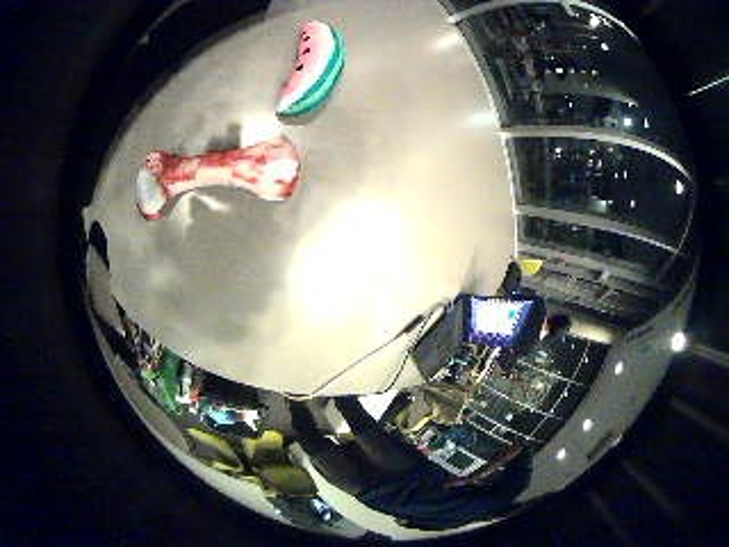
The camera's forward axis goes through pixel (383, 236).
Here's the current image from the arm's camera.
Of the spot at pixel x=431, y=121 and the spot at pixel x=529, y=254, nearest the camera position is the spot at pixel x=431, y=121.
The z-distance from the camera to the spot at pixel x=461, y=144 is 37.4cm.
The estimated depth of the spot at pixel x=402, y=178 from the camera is 28.2cm.
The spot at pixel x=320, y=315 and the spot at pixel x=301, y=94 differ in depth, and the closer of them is the spot at pixel x=301, y=94.
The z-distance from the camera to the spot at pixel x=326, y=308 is 23.4cm.
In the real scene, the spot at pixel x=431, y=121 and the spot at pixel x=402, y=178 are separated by 14.5cm, point to point.
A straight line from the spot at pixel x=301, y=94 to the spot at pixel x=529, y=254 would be 377.6cm long.
